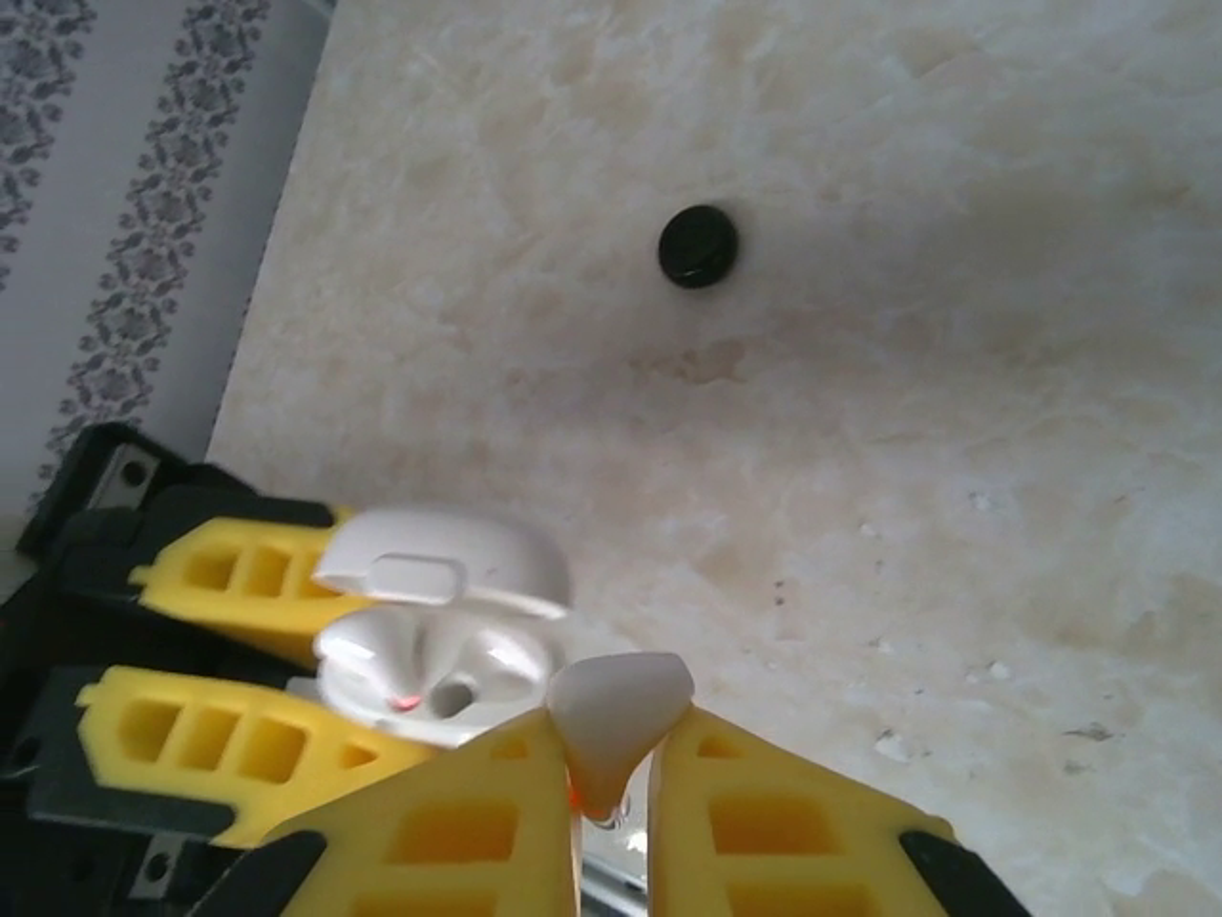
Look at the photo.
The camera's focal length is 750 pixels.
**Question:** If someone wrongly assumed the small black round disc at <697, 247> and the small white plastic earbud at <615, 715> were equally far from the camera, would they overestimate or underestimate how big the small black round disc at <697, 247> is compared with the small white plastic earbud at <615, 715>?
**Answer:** underestimate

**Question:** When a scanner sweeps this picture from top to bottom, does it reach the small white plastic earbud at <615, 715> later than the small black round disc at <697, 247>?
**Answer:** yes

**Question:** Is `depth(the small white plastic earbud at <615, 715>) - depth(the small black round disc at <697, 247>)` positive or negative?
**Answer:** negative

